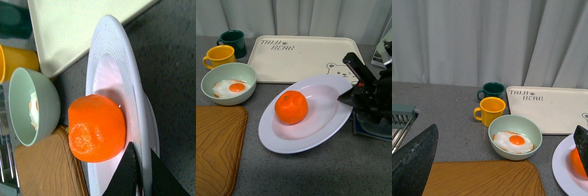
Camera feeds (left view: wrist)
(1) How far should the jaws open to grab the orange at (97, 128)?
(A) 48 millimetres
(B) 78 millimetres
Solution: A
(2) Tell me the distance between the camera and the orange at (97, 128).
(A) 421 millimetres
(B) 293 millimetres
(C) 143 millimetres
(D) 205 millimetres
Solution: C
